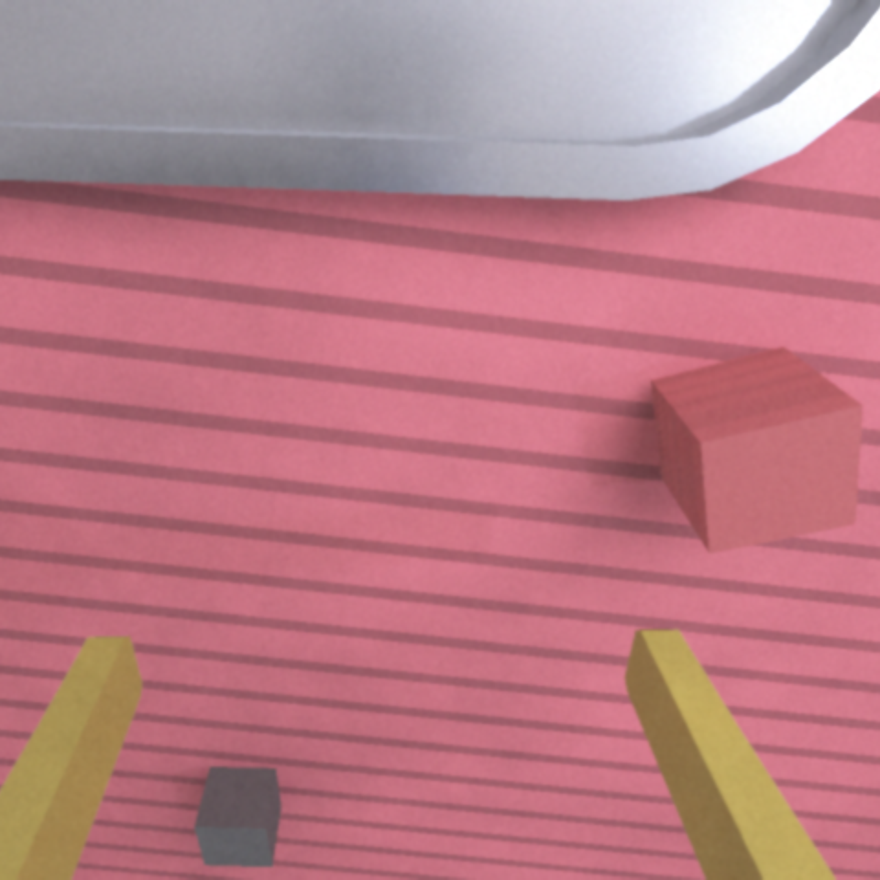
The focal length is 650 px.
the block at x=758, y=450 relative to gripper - Right 63 mm; up 35 mm; forward 13 mm.
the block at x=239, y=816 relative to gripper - Left 40 mm; down 95 mm; forward 30 mm.
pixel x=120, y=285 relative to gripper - Left 50 mm; up 56 mm; forward 40 mm.
